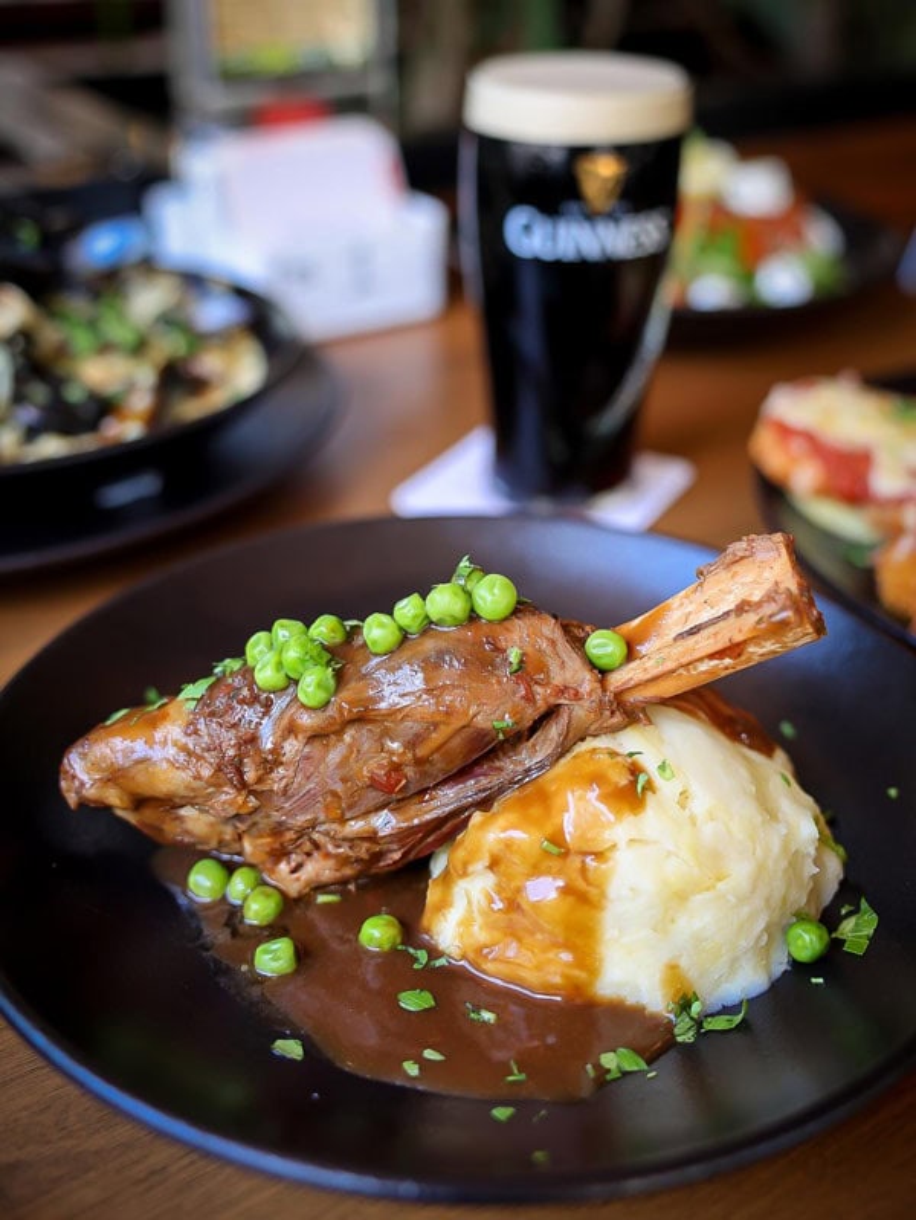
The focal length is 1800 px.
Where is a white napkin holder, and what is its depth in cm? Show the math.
Pixel: (309, 222)
Opposite edges: (156, 185), (446, 267)
Span in the image = √((446 − 156)² + (267 − 185)²) = 301 px
True span ≈ 13.7 cm
Depth = focal length × true span ÷ span in the image = 1800 × 13.7 ÷ 301 = 81.9 cm
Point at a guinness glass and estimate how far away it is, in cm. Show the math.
Pixel: (568, 252)
Opposite edges: (559, 497), (577, 51)
Span in the image = √((577 − 559)² + (497 − 51)²) = 446 px
True span ≈ 15.8 cm
Depth = focal length × true span ÷ span in the image = 1800 × 15.8 ÷ 446 = 63.8 cm
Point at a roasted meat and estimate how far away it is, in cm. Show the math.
Pixel: (422, 724)
Opposite edges: (74, 803), (812, 608)
Span in the image = √((812 − 74)² + (803 − 608)²) = 763 px
True span ≈ 20.6 cm
Depth = focal length × true span ÷ span in the image = 1800 × 20.6 ÷ 763 = 48.6 cm
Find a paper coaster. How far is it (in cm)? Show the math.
Pixel: (483, 498)
Opposite edges: (397, 486), (684, 489)
Span in the image = √((684 − 397)² + (489 − 486)²) = 287 px
True span ≈ 11.1 cm
Depth = focal length × true span ÷ span in the image = 1800 × 11.1 ÷ 287 = 69.6 cm
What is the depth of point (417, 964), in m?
0.48
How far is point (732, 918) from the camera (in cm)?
47.1
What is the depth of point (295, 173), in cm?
81.0
